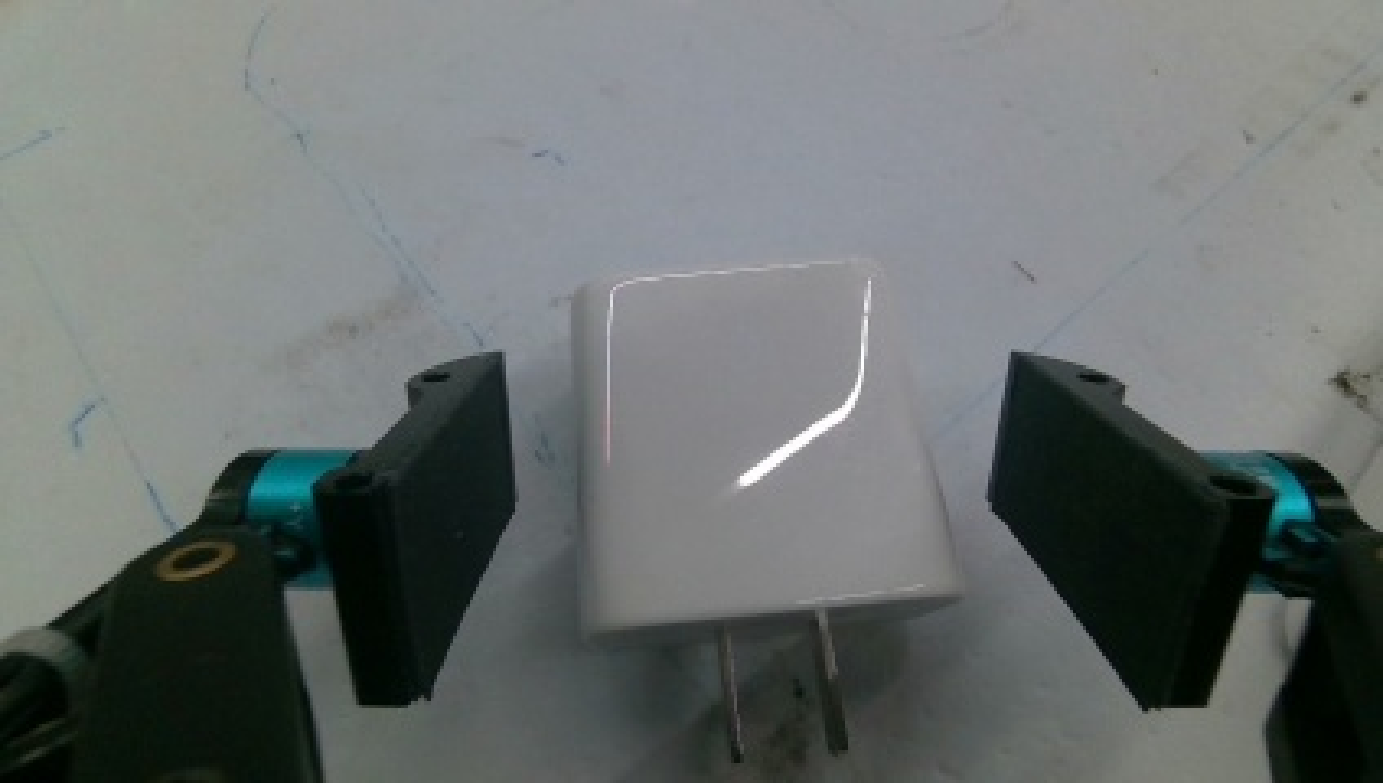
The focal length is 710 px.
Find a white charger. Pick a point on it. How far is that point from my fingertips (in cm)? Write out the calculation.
Where the fingertips would meet: at (752, 438), depth: about 11.4 cm
White charger: at (764, 513), depth: about 9.1 cm
Ahead = object depth - fingertip depth = 9.1 - 11.4 = -2.3 cm
Right of the fingertips: about 0.0 cm
Down from the fingertips: about 0.8 cm
Straight-line distance = sqrt(ahead^2 + right^2 + down^2) = sqrt((-2.3)^2 + 0.0^2 + 0.8^2) = 2.4 cm
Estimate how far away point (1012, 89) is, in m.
0.152
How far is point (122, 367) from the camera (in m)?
0.122
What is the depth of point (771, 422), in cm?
9.6
